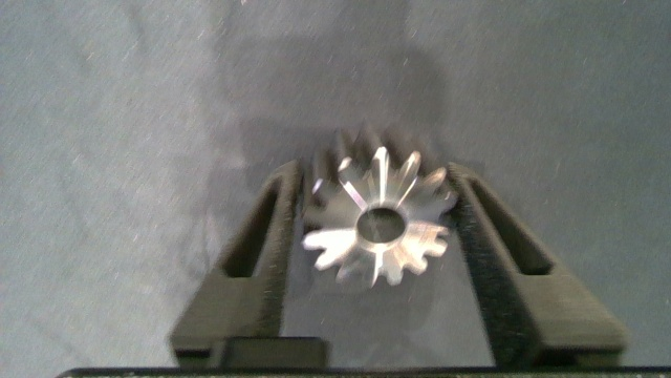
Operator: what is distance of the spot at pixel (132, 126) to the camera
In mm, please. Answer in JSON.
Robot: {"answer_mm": 116}
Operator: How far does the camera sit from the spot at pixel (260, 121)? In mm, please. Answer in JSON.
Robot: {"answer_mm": 118}
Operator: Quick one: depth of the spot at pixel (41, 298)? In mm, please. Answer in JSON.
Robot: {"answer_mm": 148}
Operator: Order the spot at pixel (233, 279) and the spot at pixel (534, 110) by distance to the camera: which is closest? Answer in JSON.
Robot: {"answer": "spot at pixel (233, 279)"}
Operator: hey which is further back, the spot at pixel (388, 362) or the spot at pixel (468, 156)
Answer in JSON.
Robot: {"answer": "spot at pixel (388, 362)"}
